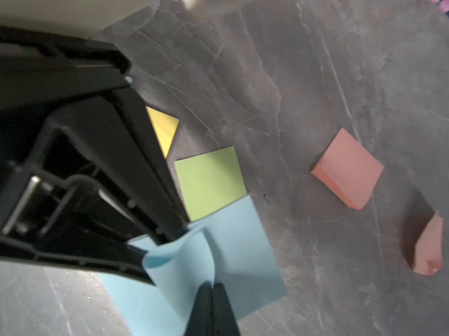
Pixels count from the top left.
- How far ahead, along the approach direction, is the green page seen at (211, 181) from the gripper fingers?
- 18.2 centimeters
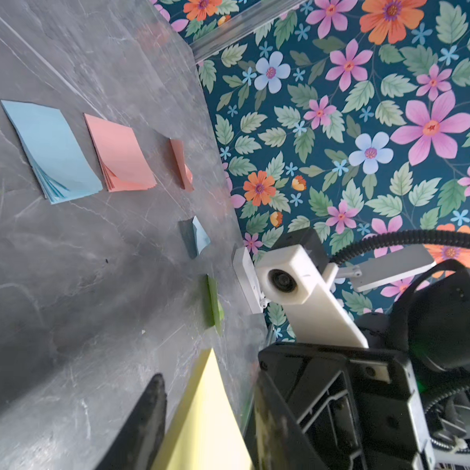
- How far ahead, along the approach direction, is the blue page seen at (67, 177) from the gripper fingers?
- 14.7 centimeters
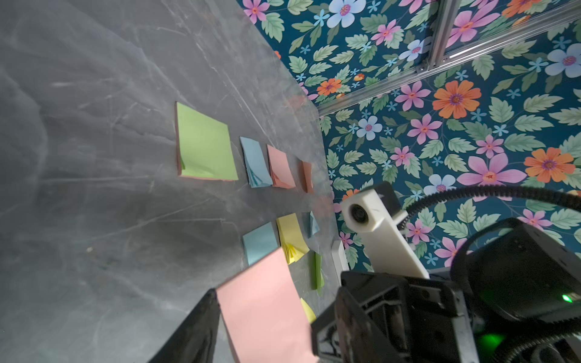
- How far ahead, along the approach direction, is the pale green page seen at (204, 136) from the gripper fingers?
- 17.2 centimeters
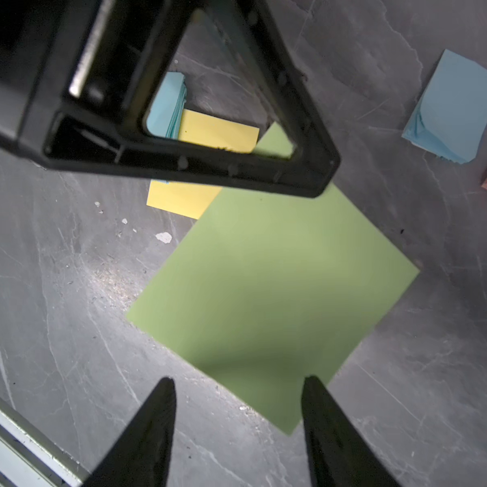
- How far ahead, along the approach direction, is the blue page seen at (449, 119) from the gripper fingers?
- 15.7 centimeters
